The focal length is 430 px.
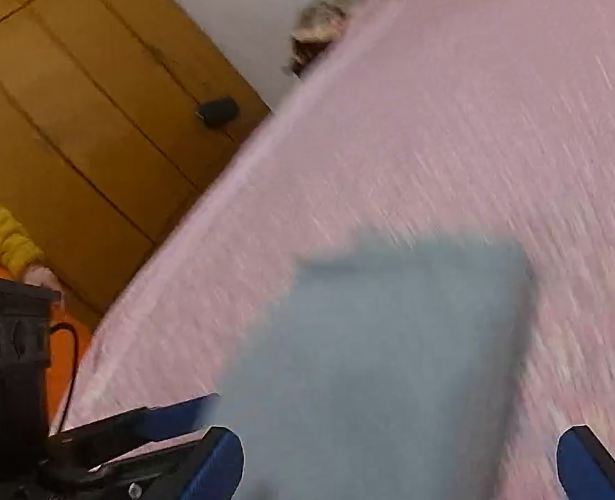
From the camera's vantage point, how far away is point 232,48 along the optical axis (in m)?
2.457

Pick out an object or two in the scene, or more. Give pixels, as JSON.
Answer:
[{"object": "wooden wardrobe", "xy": [53, 76]}]

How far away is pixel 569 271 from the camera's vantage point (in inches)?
8.38

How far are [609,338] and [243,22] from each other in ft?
8.566

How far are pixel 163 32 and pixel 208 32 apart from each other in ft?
1.098

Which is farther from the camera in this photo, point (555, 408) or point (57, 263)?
point (57, 263)

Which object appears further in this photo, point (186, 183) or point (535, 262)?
point (186, 183)

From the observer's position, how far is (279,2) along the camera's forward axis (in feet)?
6.978

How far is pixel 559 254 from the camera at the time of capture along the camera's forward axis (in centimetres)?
22.5

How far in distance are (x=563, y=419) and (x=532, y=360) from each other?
39 millimetres

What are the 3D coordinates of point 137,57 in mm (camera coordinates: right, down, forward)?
(-973, -1063, 2055)

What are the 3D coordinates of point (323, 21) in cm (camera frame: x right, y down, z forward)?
(2.1, -105.4, 178.0)

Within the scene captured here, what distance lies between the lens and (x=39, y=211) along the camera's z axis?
1626 millimetres

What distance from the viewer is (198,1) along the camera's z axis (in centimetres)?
227.4

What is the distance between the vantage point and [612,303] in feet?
0.590

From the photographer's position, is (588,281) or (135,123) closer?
(588,281)

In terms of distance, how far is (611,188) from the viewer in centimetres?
22.6

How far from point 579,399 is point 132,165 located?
210.8 cm
